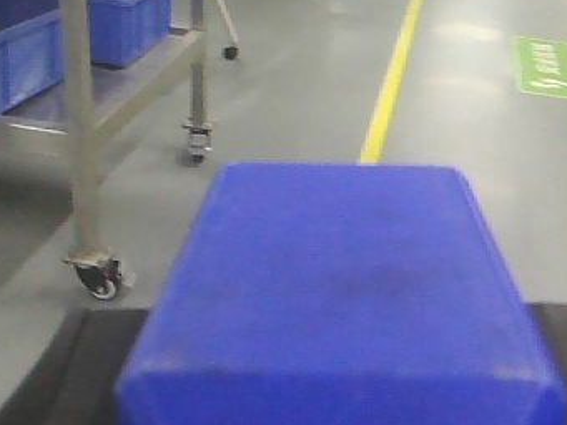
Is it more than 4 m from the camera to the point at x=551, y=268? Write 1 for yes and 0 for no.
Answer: 0
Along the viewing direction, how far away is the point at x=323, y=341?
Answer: 0.08 m
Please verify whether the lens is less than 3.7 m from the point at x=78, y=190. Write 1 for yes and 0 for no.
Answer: 1
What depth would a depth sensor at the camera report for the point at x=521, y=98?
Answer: 2.96 m
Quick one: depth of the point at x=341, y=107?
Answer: 2.82 m
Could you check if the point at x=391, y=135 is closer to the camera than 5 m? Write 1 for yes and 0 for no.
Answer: 1
